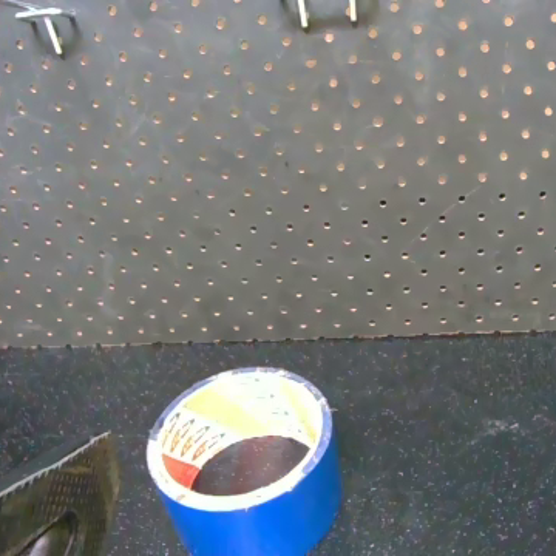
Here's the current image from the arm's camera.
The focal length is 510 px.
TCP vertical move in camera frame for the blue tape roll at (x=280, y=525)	Down.
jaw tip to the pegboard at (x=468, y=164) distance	0.25 m.
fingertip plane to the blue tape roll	0.07 m.
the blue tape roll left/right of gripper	Left.
